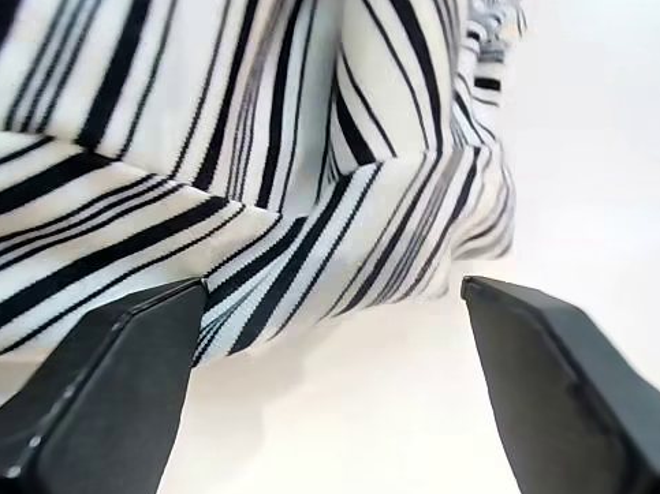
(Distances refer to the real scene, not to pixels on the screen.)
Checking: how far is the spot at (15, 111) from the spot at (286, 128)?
around 2.1 inches

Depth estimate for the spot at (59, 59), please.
around 2.8 inches

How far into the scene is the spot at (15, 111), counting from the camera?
around 2.8 inches

